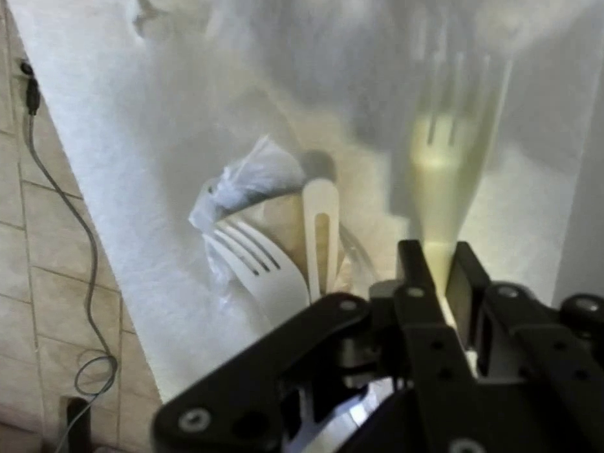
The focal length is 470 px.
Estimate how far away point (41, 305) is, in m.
1.661
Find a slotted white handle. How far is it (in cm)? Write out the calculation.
Location: (321, 196)
Edges: (305, 240), (338, 238)
Size in the image = sqrt((338 - 305)^2 + (240 - 238)^2) = 33 px
Physical size: about 1.2 cm
Depth = focal length * physical size / size in the image = 470 * 1.2 / 33 = 17.1 cm
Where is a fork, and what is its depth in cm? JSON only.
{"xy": [266, 270], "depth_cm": 19.1}
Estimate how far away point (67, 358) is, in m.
1.786
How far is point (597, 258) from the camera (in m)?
0.183
